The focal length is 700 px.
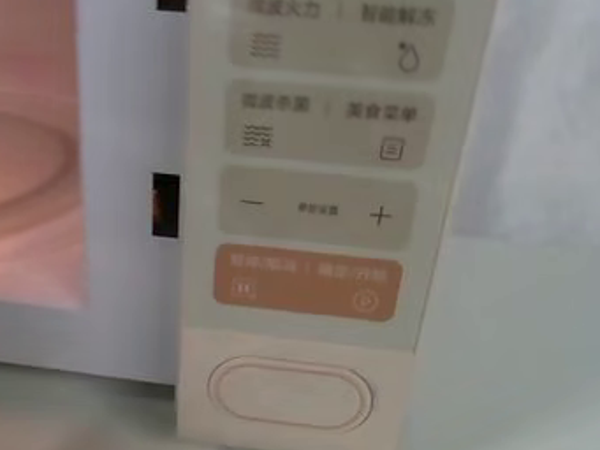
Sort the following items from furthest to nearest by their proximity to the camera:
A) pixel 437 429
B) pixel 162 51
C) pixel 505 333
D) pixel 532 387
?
pixel 505 333, pixel 532 387, pixel 437 429, pixel 162 51

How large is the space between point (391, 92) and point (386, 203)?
0.111 feet

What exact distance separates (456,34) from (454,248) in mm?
278

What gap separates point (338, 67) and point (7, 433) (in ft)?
0.622

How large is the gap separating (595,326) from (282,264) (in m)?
0.240

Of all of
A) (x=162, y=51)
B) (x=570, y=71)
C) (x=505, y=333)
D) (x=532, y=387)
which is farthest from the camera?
(x=570, y=71)

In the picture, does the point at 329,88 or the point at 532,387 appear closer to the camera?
the point at 329,88

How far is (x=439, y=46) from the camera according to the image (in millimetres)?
193

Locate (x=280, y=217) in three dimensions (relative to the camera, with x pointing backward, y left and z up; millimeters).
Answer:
(-215, 6, 2)

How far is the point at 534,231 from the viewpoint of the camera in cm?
56.8

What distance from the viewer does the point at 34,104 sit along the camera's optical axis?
456mm

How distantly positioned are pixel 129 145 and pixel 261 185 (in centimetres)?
4.2

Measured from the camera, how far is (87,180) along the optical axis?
213 mm

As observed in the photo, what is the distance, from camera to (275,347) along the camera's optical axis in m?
0.237

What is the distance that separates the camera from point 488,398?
12.87 inches

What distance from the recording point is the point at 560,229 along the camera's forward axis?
56.6 cm

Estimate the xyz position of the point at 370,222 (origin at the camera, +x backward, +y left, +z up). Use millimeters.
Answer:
(-216, -21, 1)

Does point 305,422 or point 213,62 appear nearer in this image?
point 213,62

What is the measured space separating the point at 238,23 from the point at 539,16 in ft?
1.194

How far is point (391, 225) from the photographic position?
21.6 centimetres

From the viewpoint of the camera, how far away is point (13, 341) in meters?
0.262

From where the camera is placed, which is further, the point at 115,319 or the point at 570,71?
the point at 570,71

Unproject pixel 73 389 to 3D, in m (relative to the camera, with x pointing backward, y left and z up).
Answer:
(-0.286, 0.097, -0.071)
